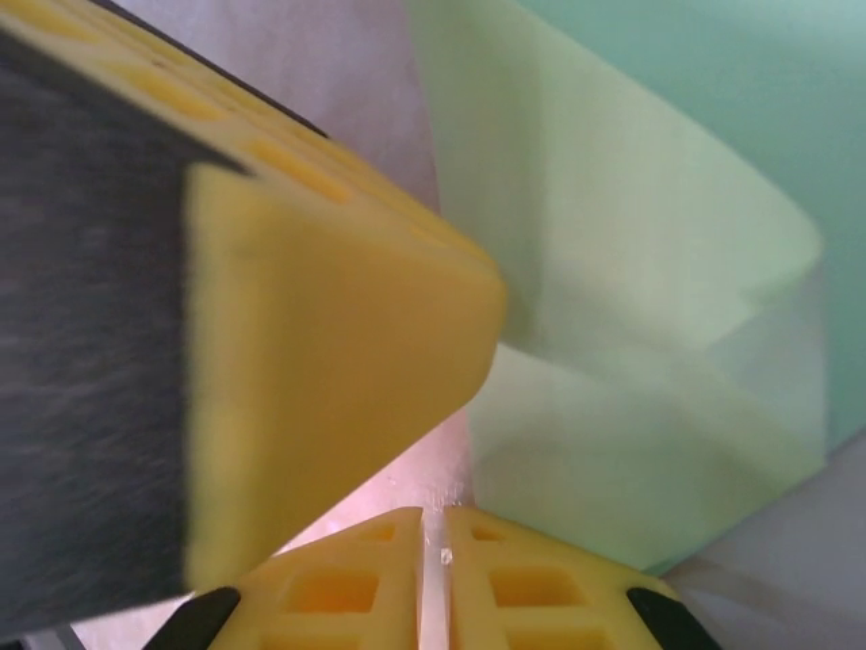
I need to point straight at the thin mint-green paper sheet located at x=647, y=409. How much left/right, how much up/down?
Right by 1.2 inches, up by 1.2 inches.
